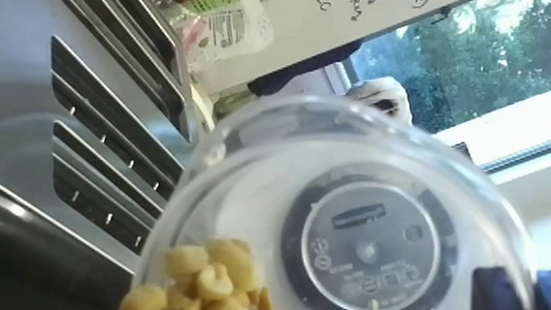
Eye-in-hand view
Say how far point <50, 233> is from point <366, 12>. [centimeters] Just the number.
108
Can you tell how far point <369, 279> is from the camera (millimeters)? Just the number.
183
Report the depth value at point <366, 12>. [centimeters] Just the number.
128
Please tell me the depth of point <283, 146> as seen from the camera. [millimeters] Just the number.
193
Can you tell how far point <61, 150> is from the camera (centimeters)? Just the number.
31
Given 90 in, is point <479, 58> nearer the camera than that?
no
